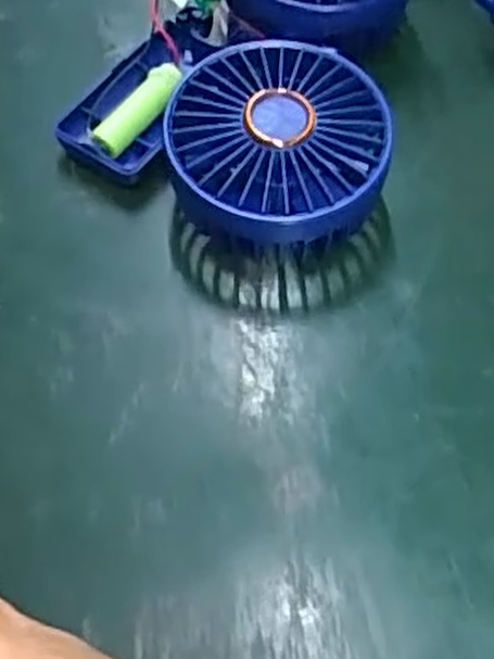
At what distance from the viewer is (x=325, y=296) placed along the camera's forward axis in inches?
14.25

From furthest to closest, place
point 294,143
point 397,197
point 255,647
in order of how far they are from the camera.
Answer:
1. point 397,197
2. point 294,143
3. point 255,647

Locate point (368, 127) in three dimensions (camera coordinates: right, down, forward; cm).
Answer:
(4.7, -7.8, 33.3)

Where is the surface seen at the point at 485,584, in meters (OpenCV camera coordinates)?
(0.082, 0.088, 0.288)

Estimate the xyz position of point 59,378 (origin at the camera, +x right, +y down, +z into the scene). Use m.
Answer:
(-0.070, 0.018, 0.327)

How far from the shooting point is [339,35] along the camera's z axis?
383mm

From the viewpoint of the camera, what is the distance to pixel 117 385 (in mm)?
326

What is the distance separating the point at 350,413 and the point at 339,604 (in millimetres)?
69

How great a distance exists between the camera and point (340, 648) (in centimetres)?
28.1

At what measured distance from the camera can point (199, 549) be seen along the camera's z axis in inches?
11.61

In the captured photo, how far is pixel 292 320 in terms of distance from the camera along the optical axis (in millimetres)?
363

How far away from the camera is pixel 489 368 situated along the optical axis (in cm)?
32.9

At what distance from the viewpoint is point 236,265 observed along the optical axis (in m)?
0.355

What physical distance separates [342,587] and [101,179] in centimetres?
19.7

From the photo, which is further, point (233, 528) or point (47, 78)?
point (47, 78)

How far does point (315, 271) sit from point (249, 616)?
142mm

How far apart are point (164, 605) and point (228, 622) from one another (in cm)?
2.2

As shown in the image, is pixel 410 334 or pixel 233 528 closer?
pixel 233 528

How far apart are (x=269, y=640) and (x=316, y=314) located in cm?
13.8

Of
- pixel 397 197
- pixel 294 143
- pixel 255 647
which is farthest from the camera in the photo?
pixel 397 197

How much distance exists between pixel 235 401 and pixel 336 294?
0.070m

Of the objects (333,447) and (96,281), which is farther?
(96,281)

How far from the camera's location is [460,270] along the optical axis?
1.169 feet
